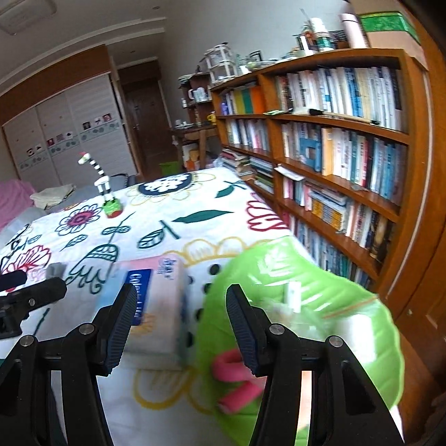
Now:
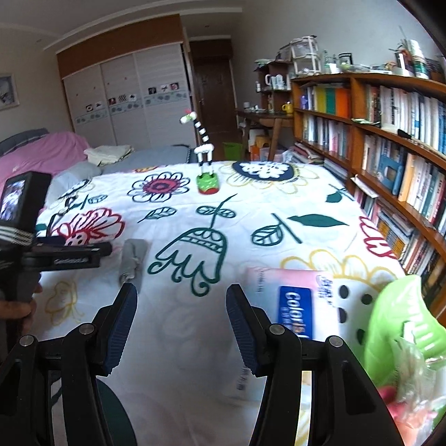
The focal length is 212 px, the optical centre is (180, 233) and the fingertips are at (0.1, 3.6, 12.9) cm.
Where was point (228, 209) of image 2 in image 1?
[125, 226]
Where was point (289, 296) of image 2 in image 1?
[132, 276]
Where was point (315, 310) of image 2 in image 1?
[151, 285]
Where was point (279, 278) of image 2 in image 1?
[130, 266]
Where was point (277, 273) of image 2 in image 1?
[129, 263]
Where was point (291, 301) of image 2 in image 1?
[133, 279]
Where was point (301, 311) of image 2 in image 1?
[139, 286]
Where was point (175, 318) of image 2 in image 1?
[78, 312]
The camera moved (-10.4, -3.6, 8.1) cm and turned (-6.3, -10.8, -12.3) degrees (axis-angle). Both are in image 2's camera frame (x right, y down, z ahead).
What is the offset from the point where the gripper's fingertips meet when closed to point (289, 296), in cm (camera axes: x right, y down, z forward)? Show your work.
Match in image 1: (132, 276)
Lens distortion: too large to triangulate
Depth by eye ≈ 15.1 cm
Right of the camera ≈ 8.9 cm
Down from the camera ≈ 5.2 cm
Offset = (right, down, depth) − fingertips = (8.9, 5.2, 15.1) − (0.1, 3.6, 12.9) = (8.8, 1.6, 2.2) cm
Would closing now pinch that exact spot? no
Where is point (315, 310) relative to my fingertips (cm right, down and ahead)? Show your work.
Match in image 1: (151, 285)
Lens distortion: too large to triangulate
Depth by eye ≈ 13.5 cm
Right of the camera ≈ 10.7 cm
Down from the camera ≈ 6.2 cm
Offset = (right, down, depth) − fingertips = (10.7, 6.2, 13.5) − (0.1, 3.6, 12.9) = (10.6, 2.6, 0.6) cm
Would closing now pinch that exact spot? no
